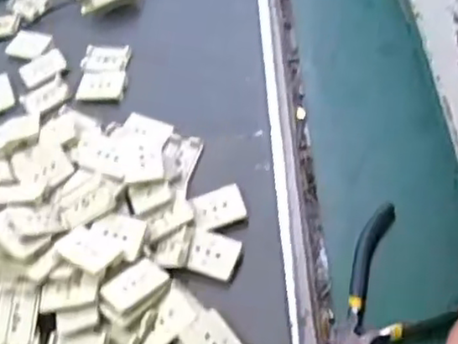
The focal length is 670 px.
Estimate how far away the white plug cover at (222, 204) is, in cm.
44.8
